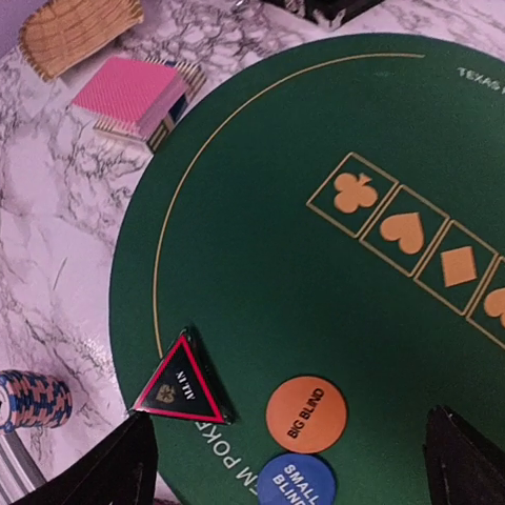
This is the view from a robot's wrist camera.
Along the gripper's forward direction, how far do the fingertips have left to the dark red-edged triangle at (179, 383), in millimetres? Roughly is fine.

89 mm

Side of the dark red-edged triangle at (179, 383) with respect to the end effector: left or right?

left

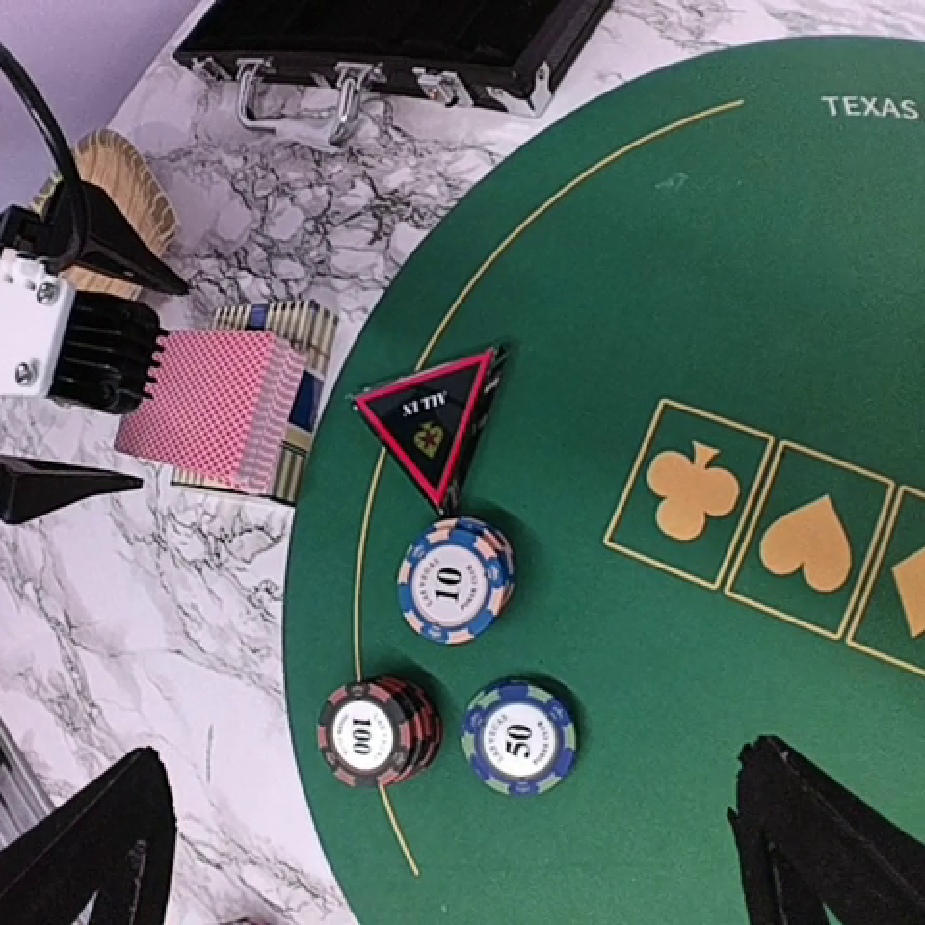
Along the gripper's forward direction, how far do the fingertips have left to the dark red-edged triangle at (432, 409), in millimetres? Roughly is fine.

174 mm

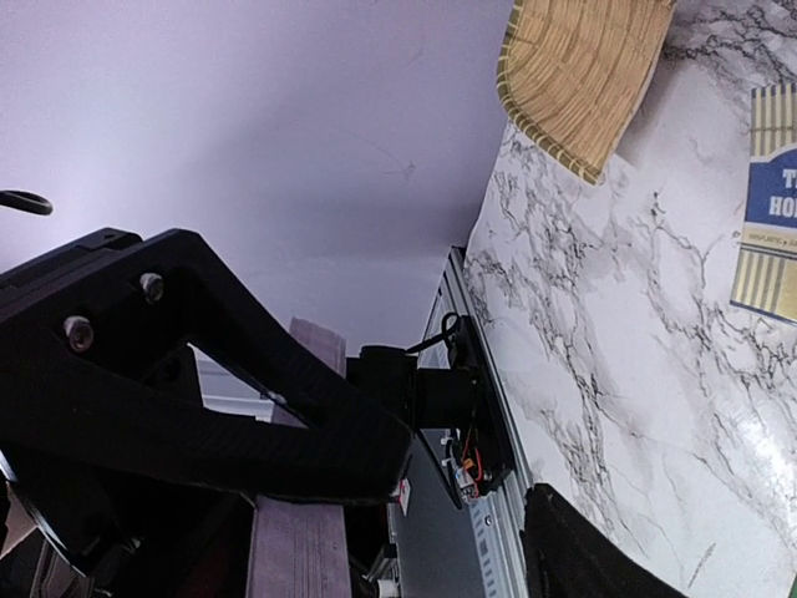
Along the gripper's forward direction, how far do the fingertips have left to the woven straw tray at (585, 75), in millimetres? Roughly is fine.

234 mm

